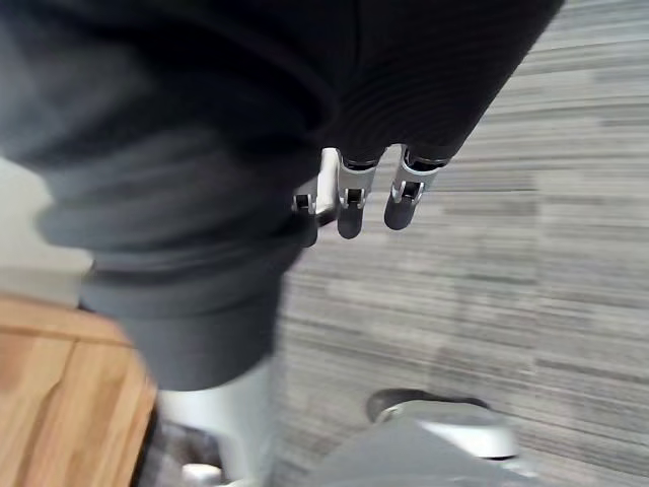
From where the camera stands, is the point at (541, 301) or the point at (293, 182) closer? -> The point at (293, 182)
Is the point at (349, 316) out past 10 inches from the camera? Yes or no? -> Yes
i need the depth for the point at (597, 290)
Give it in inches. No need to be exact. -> 18 inches
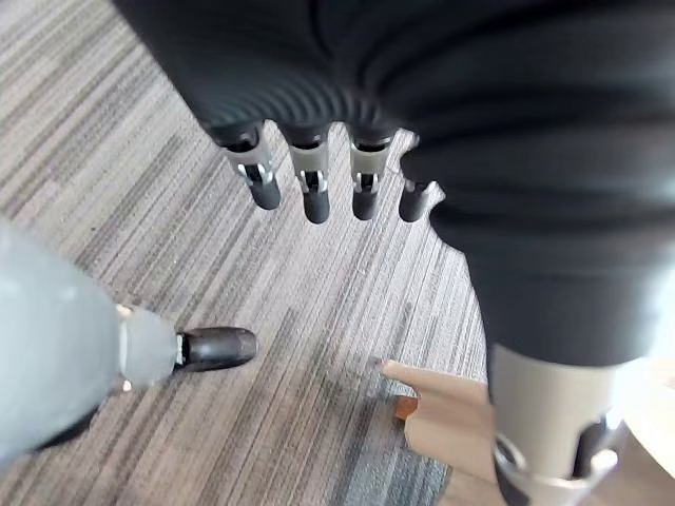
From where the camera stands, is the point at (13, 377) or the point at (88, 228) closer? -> The point at (13, 377)
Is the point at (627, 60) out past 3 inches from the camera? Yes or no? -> No
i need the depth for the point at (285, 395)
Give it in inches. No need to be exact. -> 20 inches
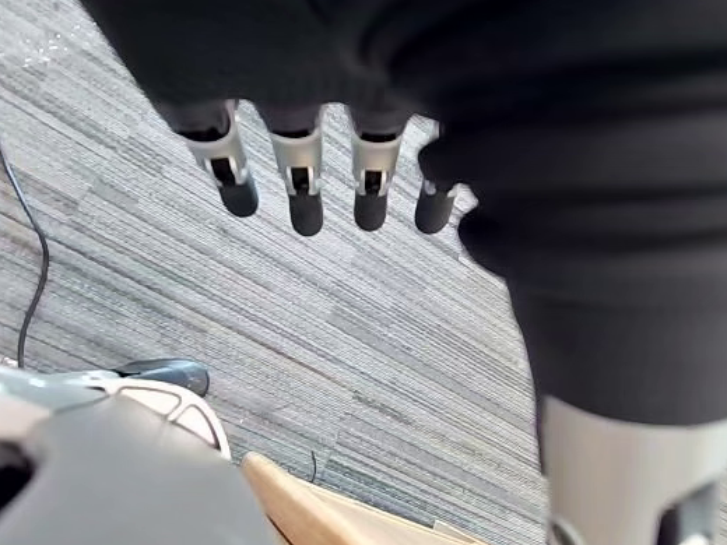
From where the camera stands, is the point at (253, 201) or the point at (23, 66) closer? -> The point at (253, 201)
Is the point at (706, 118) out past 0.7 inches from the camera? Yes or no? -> Yes
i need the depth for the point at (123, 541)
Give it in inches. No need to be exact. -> 3 inches
